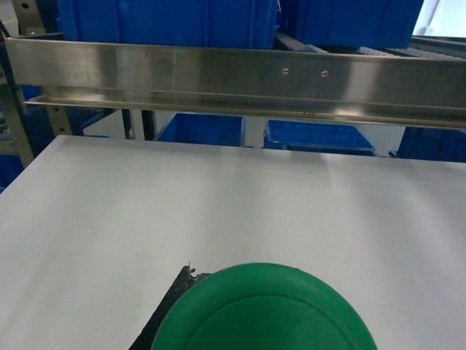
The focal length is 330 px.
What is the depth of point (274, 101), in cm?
53.5
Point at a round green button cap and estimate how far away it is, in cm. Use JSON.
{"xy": [267, 330], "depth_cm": 6.6}
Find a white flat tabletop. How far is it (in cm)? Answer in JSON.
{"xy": [188, 206], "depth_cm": 49.9}
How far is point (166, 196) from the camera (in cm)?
51.7
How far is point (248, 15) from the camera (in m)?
0.483
